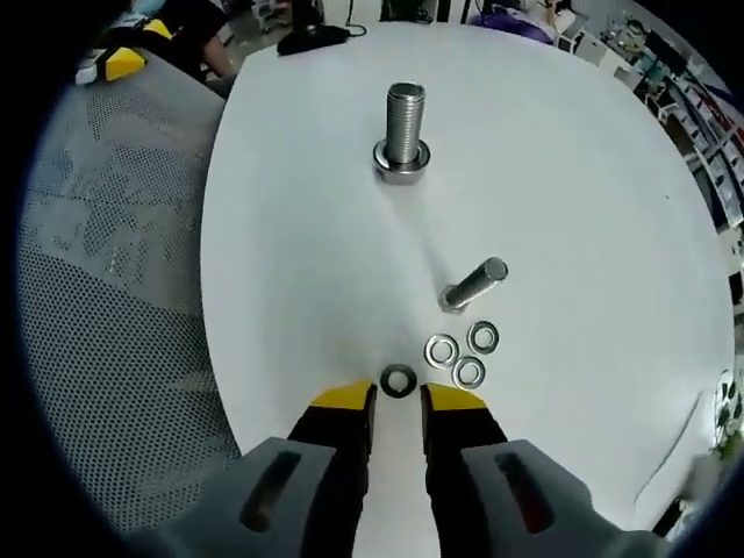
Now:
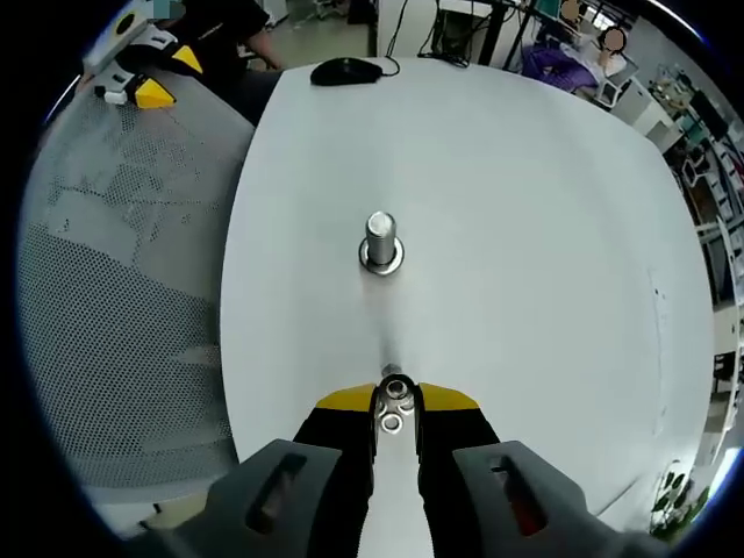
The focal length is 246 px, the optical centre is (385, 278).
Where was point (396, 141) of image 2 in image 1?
[383, 78]
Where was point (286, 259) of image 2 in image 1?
[280, 200]
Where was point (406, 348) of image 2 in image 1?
[463, 270]
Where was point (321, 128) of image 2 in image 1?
[298, 83]
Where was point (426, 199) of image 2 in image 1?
[432, 117]
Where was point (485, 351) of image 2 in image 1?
[550, 260]
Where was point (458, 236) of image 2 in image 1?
[479, 145]
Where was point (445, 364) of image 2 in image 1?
[515, 282]
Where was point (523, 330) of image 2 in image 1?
[577, 233]
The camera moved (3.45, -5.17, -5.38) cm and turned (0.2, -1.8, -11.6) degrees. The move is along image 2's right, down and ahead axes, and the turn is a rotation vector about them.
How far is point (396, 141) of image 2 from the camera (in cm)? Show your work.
Match in image 1: (383, 78)
Lens distortion: too large to triangulate
Depth by eye ≈ 25.5 cm
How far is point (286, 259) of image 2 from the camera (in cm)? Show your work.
Match in image 1: (280, 200)
Lens distortion: too large to triangulate
Depth by eye ≈ 21.5 cm
